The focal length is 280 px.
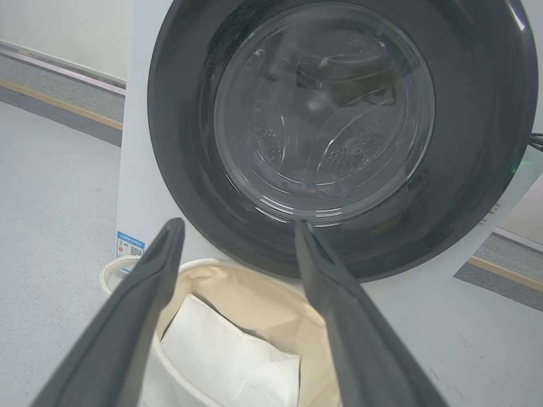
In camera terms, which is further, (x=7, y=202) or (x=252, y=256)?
(x=7, y=202)

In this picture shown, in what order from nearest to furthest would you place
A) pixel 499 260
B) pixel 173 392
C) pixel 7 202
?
pixel 173 392
pixel 7 202
pixel 499 260

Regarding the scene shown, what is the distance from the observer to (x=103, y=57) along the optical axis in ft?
3.981

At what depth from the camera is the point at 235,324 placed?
55.0cm

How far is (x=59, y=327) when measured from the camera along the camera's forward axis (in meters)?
0.501

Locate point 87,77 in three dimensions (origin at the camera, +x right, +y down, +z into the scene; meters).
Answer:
(-0.900, -0.618, 1.260)

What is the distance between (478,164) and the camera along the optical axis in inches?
13.61

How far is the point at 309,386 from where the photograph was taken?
45.4 centimetres

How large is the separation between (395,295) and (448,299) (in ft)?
2.162

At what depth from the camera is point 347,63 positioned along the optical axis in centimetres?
36.8

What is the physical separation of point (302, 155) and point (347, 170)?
2.90 inches

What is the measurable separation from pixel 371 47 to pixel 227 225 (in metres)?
0.314

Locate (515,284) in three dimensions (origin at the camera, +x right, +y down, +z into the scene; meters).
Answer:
(0.924, 0.307, 1.107)

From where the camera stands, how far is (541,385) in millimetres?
795

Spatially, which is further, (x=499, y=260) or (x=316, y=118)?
(x=499, y=260)

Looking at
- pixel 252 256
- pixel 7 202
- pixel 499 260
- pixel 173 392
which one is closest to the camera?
pixel 173 392

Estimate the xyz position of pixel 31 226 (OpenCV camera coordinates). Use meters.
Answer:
(-0.632, 0.063, 0.670)

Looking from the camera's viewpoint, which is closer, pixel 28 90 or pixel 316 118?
pixel 316 118

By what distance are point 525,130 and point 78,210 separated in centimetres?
97.9

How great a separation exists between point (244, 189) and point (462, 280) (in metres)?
1.078

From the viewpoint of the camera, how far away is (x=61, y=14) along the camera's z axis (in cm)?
117.4

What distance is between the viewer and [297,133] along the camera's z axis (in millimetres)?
432

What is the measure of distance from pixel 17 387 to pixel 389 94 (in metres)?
0.719
